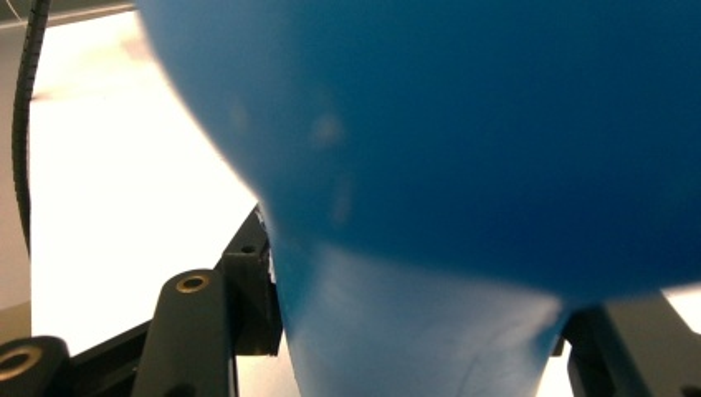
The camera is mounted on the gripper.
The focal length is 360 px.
- How far from the camera would you say the spot at <38, 243> is?
(A) 11.5 centimeters
(B) 20.3 centimeters
- (B) 20.3 centimeters
- how far apart the spot at <80, 253> and the spot at <52, 42>
(A) 42.2 centimeters
(B) 19.3 centimeters
(C) 92.0 centimeters
- (A) 42.2 centimeters
- Please tell me the depth of the spot at <48, 257> as seen from the camera.
(A) 19.5 centimeters
(B) 68.4 centimeters
(C) 36.6 centimeters
- (A) 19.5 centimeters
- Could you check if the spot at <202, 320> is closer to the camera than 8 centimeters?
(A) Yes
(B) No
- (A) Yes
- How far back from the lens is the spot at <80, 253>?
(A) 61.6 centimeters
(B) 28.8 centimeters
(C) 19.7 centimeters
(D) 42.1 centimeters
- (C) 19.7 centimeters
- Is the distance from the camera to the spot at <144, 134> smaller than the distance from the camera to the spot at <247, 359>?
(A) No
(B) Yes
- (A) No
